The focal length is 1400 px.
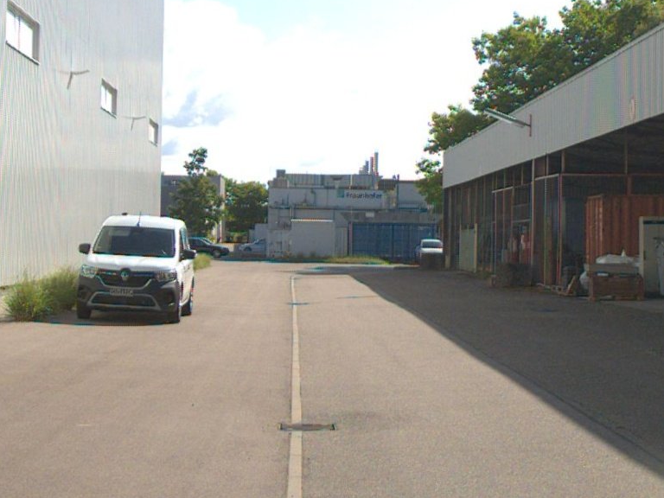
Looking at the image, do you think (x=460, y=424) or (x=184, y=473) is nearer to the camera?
(x=184, y=473)

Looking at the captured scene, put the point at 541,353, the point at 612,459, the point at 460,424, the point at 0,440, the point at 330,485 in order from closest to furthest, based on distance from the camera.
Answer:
the point at 330,485 < the point at 612,459 < the point at 0,440 < the point at 460,424 < the point at 541,353

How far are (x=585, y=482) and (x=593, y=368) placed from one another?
7.68 meters

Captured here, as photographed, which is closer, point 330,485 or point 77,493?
point 77,493

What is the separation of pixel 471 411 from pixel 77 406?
3570 mm

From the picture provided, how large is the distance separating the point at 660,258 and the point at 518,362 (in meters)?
18.3

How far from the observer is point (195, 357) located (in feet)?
59.6

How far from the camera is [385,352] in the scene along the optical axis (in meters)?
19.2

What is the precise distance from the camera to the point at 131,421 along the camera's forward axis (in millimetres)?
11817

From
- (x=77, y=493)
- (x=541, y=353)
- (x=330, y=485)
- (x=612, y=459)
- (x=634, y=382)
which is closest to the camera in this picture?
(x=77, y=493)

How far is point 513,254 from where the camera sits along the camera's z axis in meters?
51.1

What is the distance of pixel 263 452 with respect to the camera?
34.3 feet

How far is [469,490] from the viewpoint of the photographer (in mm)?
8738

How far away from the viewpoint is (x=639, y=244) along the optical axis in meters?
37.9

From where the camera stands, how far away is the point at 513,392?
1401cm

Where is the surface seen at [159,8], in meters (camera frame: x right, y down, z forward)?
(-8.44, -11.23, 68.15)

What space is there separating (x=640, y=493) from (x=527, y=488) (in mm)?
686

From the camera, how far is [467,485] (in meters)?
8.92

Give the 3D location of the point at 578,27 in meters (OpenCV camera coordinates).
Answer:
(13.53, -11.59, 76.62)

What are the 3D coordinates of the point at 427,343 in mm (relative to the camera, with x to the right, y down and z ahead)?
(1395, 1319, 20452)

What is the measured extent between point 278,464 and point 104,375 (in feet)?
18.9

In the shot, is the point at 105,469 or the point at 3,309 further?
the point at 3,309

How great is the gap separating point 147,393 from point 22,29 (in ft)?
75.1
